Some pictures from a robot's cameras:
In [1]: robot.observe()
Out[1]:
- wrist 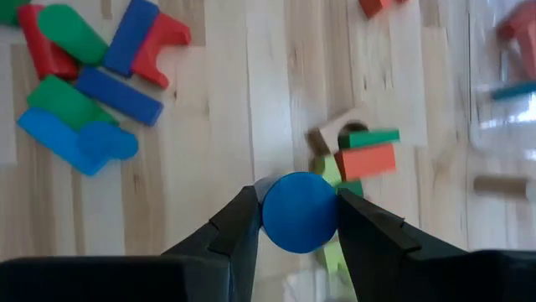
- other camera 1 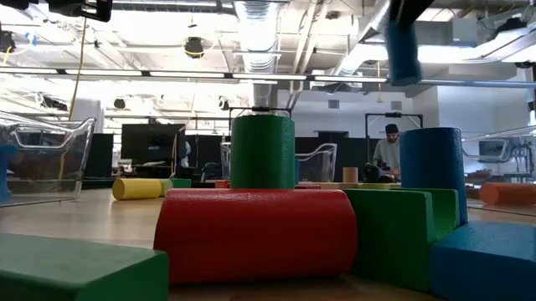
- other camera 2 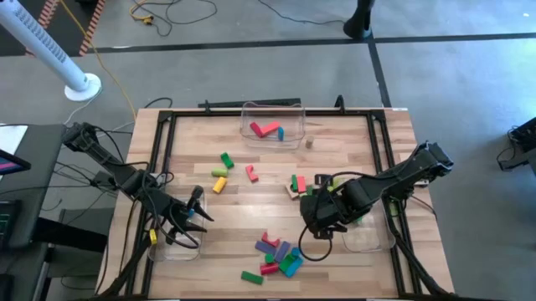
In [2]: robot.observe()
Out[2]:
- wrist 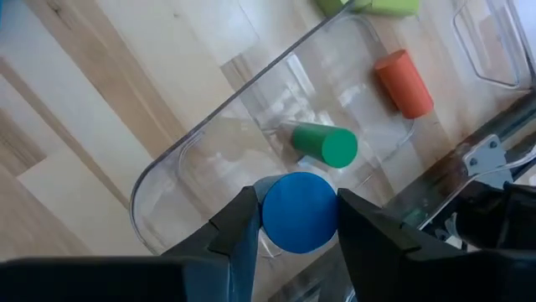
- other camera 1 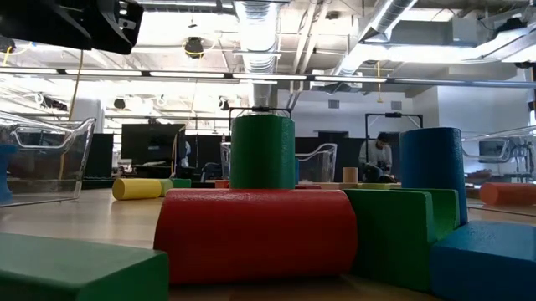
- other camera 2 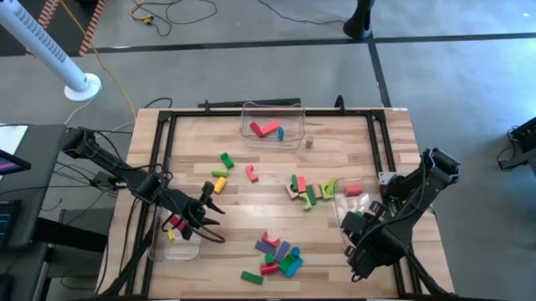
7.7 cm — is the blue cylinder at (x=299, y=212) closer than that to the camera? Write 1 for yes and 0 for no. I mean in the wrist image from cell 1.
0
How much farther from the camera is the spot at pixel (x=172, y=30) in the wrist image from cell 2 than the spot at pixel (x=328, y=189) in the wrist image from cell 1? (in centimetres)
11.7 cm
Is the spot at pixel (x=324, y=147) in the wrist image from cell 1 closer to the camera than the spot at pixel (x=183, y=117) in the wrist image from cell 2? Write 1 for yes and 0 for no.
0
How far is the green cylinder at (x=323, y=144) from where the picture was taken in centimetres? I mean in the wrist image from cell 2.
19.7 cm
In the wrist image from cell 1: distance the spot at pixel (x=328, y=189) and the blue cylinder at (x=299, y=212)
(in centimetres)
1.4 cm
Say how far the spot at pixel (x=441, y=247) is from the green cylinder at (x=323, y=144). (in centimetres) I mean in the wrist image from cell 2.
13.8 cm
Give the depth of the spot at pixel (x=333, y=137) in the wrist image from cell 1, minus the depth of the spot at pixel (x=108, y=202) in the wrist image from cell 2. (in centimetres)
5.6 cm
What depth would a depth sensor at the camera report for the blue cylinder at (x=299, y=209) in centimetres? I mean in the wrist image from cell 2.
9.6 cm
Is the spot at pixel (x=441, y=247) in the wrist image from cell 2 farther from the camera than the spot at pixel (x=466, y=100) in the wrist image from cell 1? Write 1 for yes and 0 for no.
0
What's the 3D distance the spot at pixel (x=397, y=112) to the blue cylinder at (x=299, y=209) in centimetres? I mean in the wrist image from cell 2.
23.4 cm
